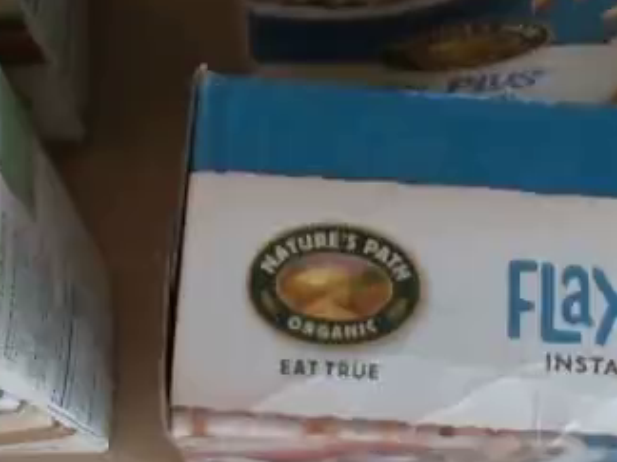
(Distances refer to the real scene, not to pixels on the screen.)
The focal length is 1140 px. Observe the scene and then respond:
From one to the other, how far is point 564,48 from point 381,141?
0.164 metres

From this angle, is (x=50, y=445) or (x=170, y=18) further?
(x=170, y=18)

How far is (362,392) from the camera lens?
0.190 metres

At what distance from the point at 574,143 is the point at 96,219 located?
0.228 meters

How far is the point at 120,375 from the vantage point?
38.7 centimetres

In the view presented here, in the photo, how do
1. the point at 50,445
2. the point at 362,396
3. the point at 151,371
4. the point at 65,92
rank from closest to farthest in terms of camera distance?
1. the point at 362,396
2. the point at 50,445
3. the point at 65,92
4. the point at 151,371

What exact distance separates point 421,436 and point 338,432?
1.4cm

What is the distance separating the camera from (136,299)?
39.2 cm

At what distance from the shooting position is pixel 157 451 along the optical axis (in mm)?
385

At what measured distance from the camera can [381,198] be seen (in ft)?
0.651

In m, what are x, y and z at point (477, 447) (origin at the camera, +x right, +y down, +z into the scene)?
(0.030, 0.039, 0.204)

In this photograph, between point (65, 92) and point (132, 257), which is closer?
point (65, 92)

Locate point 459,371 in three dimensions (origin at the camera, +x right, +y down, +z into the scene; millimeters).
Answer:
(25, 23, 191)

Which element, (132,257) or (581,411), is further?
(132,257)

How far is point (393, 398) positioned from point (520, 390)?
0.069ft

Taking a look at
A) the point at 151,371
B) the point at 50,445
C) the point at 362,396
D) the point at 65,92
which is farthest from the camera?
the point at 151,371

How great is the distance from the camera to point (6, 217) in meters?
0.215

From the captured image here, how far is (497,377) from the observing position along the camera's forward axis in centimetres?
19.0

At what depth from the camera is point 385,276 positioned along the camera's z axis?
194 mm

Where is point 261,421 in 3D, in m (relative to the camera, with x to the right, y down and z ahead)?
(-0.008, 0.032, 0.190)

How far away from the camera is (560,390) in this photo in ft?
0.625

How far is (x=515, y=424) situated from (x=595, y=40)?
18.4cm

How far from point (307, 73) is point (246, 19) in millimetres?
40
